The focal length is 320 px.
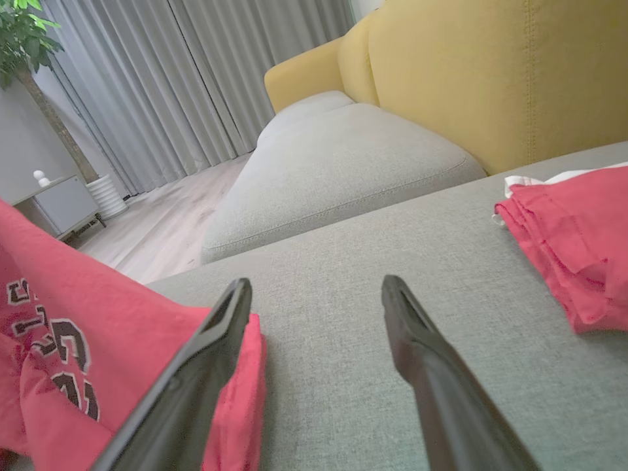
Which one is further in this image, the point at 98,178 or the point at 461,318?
the point at 98,178

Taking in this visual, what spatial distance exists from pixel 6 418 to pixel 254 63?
3619 millimetres

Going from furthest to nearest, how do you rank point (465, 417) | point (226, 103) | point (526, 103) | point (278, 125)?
point (226, 103) > point (278, 125) > point (526, 103) > point (465, 417)

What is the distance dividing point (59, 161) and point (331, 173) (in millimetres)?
3337

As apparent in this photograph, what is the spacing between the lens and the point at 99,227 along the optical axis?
2.90m

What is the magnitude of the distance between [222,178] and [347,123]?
209.1 cm

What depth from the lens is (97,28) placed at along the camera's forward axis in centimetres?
311.9

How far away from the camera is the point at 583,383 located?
14.3 centimetres

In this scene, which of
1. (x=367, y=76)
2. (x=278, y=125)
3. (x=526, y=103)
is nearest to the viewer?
(x=526, y=103)

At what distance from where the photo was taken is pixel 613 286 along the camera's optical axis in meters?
0.14

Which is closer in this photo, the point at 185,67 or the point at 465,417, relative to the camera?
the point at 465,417

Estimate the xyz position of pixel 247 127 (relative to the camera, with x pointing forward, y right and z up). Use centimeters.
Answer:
(355.5, -71.0, 115.3)

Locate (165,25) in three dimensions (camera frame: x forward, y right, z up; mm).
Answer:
(3142, -1395, 1979)

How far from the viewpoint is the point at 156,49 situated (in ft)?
10.55

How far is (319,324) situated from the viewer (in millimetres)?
232

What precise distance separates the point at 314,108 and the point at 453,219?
168.3cm

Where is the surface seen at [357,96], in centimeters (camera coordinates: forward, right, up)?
(186.7, 24.3, 77.3)

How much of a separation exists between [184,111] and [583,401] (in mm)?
3884

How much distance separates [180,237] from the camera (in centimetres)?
184.8

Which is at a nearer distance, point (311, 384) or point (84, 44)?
point (311, 384)

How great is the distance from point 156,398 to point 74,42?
4.28 metres

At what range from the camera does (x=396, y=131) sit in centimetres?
76.4

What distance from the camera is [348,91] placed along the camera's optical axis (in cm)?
226.9
